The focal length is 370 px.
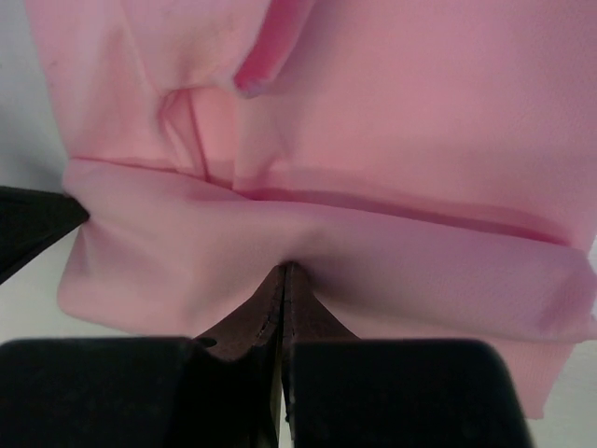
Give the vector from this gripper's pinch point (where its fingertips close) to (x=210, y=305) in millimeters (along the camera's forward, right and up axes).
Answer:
(23, -37, -18)

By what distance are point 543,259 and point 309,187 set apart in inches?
3.51

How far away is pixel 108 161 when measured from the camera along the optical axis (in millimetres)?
175

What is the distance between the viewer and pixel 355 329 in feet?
0.522

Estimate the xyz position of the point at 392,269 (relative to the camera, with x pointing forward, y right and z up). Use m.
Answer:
(0.134, 0.033, -0.015)

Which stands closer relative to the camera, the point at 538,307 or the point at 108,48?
the point at 538,307

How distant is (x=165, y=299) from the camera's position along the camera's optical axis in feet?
0.589

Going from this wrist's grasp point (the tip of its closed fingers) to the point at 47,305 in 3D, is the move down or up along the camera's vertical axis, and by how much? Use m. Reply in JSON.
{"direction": "down", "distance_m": 0.034}

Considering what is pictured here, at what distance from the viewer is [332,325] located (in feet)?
0.283

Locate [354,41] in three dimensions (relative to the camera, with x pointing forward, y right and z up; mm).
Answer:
(129, 19, 65)

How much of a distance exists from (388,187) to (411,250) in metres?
0.028

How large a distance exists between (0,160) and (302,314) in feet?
0.678

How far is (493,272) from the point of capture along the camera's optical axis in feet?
0.407

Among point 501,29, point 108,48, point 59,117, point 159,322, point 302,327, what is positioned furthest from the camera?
point 159,322

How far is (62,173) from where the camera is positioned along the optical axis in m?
0.192

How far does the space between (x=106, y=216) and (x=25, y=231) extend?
0.111ft

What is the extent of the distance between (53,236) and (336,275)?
0.397ft

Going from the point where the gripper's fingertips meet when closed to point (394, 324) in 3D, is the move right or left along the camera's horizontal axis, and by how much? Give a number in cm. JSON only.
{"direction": "right", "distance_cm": 4.4}

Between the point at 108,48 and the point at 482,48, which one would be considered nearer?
the point at 482,48

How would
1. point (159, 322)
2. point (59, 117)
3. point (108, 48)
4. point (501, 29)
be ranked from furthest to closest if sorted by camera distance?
point (159, 322) → point (59, 117) → point (108, 48) → point (501, 29)

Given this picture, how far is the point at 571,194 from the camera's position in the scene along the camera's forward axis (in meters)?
0.125

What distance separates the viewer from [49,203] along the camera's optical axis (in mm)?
162

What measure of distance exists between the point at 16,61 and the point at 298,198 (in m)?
0.147

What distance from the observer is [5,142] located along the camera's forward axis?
0.195m

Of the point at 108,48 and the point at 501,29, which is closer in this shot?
the point at 501,29

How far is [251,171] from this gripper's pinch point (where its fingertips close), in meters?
0.047

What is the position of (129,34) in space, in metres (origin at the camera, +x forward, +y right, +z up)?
(0.135, -0.063, 0.071)
